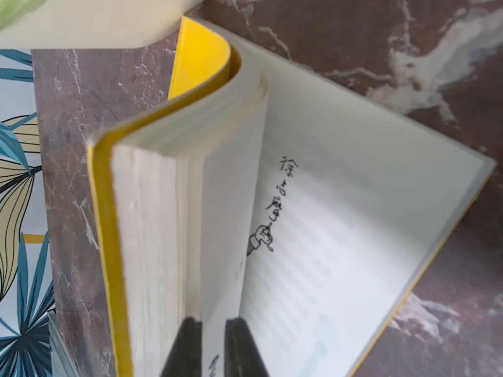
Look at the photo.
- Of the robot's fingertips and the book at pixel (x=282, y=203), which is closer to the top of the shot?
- The book at pixel (x=282, y=203).
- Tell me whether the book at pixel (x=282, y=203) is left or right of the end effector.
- Right.
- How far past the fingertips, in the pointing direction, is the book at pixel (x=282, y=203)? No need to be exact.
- 6 cm.
